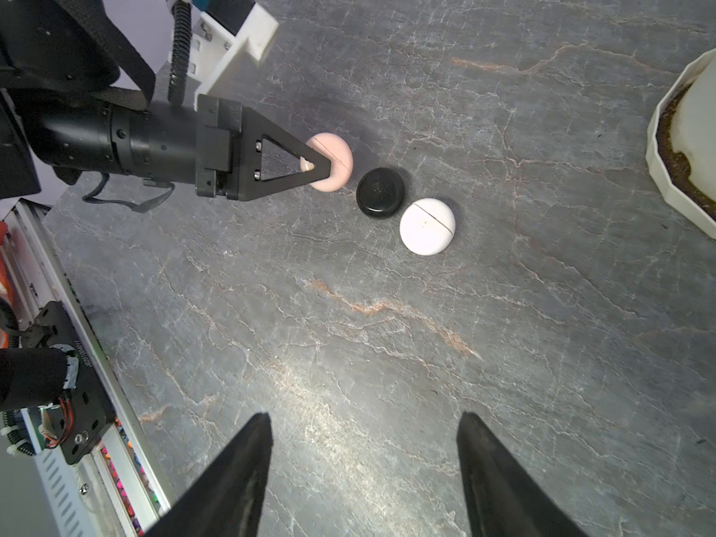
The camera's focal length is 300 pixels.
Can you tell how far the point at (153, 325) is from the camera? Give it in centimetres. 36.5 centimetres
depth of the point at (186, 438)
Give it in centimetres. 31.9 centimetres
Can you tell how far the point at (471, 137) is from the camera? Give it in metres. 0.292 metres
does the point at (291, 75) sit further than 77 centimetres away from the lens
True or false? false
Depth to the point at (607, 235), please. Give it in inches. 9.5 inches
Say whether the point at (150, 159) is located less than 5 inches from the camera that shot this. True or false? false
